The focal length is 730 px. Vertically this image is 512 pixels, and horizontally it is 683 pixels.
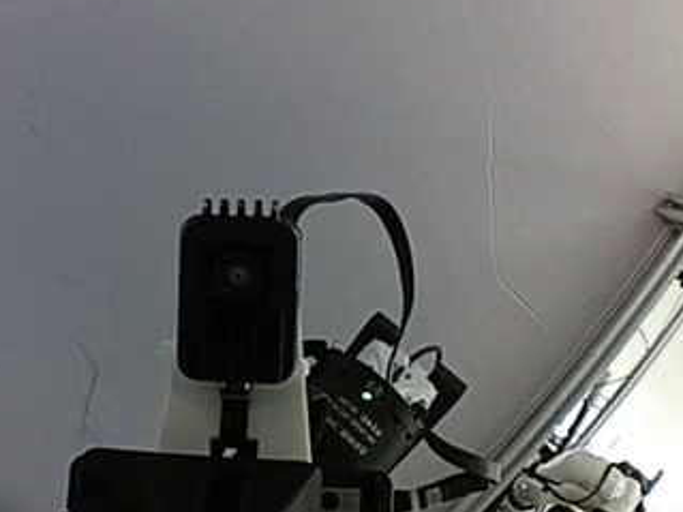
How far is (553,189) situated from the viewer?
776mm

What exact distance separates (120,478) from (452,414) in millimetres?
653

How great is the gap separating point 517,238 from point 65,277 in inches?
18.93

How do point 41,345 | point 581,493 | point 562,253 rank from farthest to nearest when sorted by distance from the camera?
1. point 581,493
2. point 562,253
3. point 41,345

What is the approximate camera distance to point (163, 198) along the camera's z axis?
710 millimetres

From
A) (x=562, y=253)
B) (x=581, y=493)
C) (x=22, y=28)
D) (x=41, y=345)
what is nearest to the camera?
(x=22, y=28)

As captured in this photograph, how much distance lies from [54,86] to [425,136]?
37.8 cm

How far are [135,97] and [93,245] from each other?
0.514 ft

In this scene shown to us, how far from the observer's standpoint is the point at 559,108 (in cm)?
75.7

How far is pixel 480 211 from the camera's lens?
2.517 feet

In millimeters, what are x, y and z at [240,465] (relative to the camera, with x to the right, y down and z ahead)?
(-27, 58, 194)

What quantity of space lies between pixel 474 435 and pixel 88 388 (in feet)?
1.43

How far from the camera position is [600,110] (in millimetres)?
766

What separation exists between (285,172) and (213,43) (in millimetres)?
147

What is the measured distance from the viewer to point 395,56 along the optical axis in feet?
2.36

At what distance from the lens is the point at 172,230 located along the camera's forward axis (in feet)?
2.36

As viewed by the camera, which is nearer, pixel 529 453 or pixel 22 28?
pixel 22 28

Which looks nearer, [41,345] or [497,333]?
[41,345]

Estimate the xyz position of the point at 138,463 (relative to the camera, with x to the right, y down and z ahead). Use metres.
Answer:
(-0.056, 0.059, 0.193)

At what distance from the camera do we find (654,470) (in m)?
4.24

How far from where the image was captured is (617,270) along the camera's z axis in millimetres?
809

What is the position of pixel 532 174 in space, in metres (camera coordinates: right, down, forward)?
(0.207, -0.086, 0.768)

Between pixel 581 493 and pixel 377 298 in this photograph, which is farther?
pixel 581 493
